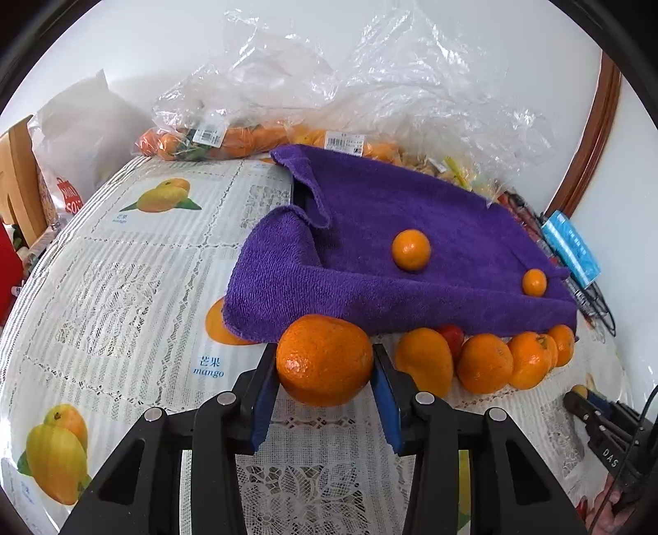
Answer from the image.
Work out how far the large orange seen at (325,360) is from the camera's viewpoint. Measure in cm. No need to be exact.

Around 9 cm.

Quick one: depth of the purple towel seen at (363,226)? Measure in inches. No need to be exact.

Roughly 9 in from the viewpoint.

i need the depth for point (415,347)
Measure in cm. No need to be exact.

12 cm or so.

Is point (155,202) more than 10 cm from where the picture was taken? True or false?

True

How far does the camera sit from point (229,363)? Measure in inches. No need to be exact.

About 5 in from the camera.

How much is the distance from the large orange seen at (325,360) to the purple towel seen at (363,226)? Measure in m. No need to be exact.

0.16 m

